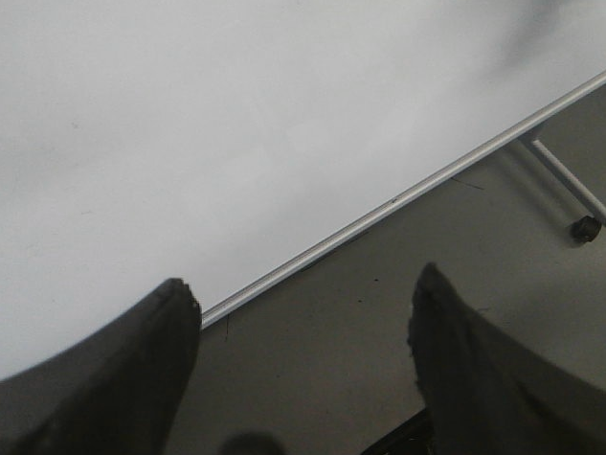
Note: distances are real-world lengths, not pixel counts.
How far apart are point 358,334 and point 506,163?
0.625 m

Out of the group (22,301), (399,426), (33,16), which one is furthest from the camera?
(399,426)

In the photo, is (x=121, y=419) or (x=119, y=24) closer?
(x=121, y=419)

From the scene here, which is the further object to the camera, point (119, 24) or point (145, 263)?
point (145, 263)

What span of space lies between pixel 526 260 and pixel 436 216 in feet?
0.783

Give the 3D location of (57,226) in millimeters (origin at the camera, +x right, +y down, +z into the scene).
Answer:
(-185, -1, 358)

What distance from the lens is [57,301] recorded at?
391 mm

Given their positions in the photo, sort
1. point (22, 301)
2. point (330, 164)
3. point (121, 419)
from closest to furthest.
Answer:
point (121, 419), point (22, 301), point (330, 164)

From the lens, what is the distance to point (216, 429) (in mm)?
1052

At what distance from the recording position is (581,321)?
3.676ft

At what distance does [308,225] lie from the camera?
1.557 ft

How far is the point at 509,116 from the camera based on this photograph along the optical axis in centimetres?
52.7

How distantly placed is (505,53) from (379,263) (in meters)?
0.761

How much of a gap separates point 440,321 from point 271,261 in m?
0.383

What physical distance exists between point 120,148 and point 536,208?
1.155 metres

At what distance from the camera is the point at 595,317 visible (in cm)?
112.3

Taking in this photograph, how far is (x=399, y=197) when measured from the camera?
1.685 ft

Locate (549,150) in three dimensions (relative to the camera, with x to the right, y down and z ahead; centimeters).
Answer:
(61.3, -19.1, 117.0)

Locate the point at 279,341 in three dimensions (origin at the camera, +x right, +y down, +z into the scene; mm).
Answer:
(-57, 269, 1126)

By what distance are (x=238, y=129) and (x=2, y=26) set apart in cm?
17.0

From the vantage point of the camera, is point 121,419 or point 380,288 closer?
point 121,419

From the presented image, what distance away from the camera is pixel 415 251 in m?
1.192

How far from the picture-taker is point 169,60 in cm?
33.3
